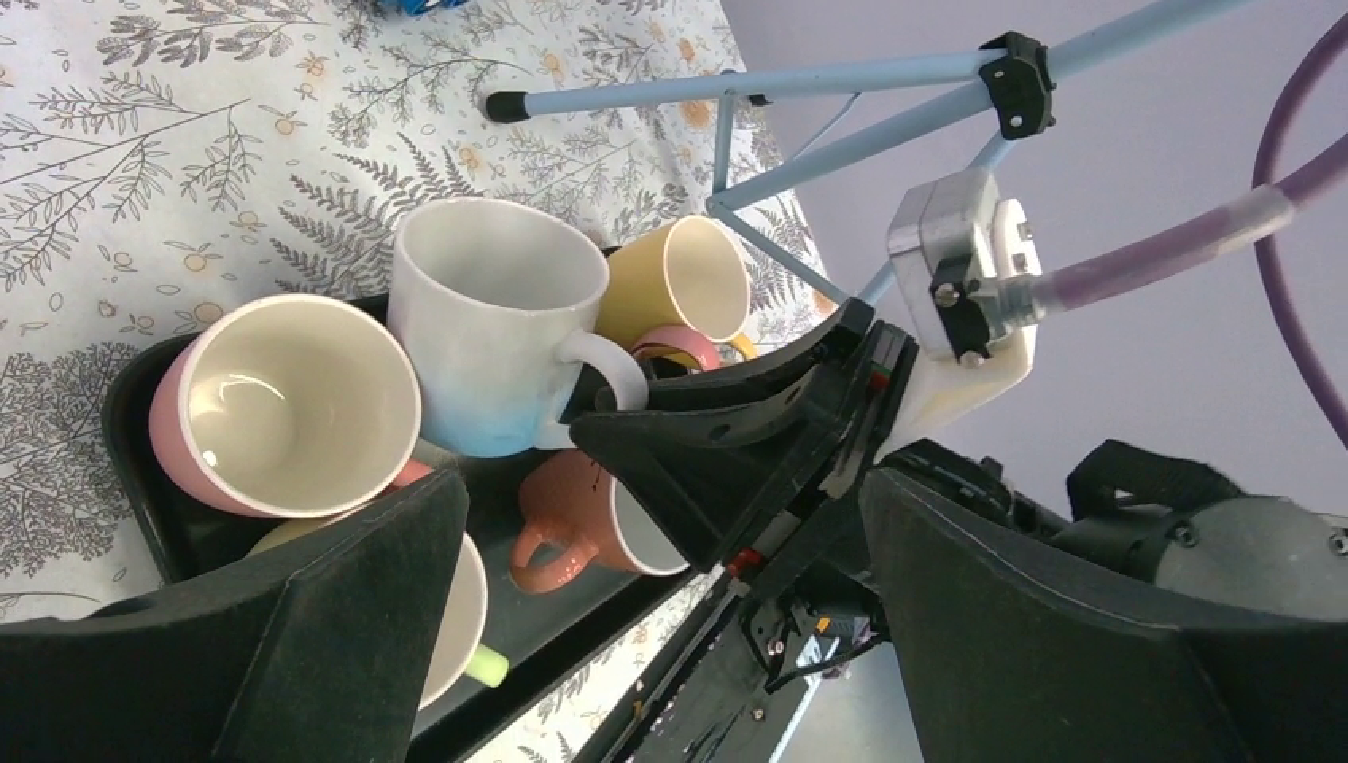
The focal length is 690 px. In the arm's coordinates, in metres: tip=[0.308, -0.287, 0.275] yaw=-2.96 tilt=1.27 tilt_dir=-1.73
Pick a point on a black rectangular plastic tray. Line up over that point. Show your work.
Black rectangular plastic tray: at (549, 631)
Spot straight below the gripper: (275, 520)
Gap right in the picture ≈ 0.164 m
Gap up in the picture ≈ -0.061 m
Picture right, in the arm's axes = (cos(yaw), sin(yaw)) = (cos(-2.96), sin(-2.96)) = (-0.984, -0.181)
Picture up, in the arm's axes = (-sin(yaw), cos(yaw)) = (0.181, -0.984)
Move = gap right × picture right + gap up × picture up = 0.164 × (-0.984, -0.181) + (-0.061) × (0.181, -0.984) = (-0.172, 0.030) m
Target = tip + move = (0.308, -0.287) + (-0.172, 0.030) = (0.136, -0.257) m
Distance to move = √((-0.172)² + 0.030²) = 0.175 m
Already lined up (within 0.02 m)? 0.175 ≥ 0.02, so no
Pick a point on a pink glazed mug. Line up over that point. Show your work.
Pink glazed mug: at (288, 396)
Spot straight below the gripper: (275, 520)
Gap right in the picture ≈ -0.008 m
Gap up in the picture ≈ 0.056 m
Picture right, in the arm's axes = (cos(yaw), sin(yaw)) = (cos(-2.96), sin(-2.96)) = (-0.984, -0.181)
Picture up, in the arm's axes = (-sin(yaw), cos(yaw)) = (0.181, -0.984)
Move = gap right × picture right + gap up × picture up = -0.008 × (-0.984, -0.181) + 0.056 × (0.181, -0.984) = (0.018, -0.054) m
Target = tip + move = (0.308, -0.287) + (0.018, -0.054) = (0.326, -0.341) m
Distance to move = √(0.018² + (-0.054)²) = 0.057 m
Already lined up (within 0.02 m)? 0.057 ≥ 0.02, so no
